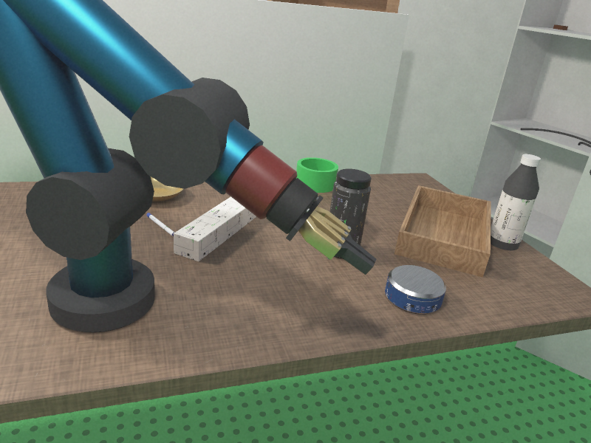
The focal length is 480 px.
**Question:** Of the spot at (40,229) and the tray at (447,226), which sits deeper in the scene?
**Answer:** the tray at (447,226)

**Question:** Tell me the distance between the spot at (576,9) and the tray at (447,226). I need it in inches.
**Answer:** 46 inches

**Question:** What's the range from the camera to the box at (210,229) (inches)?
**Answer:** 31 inches

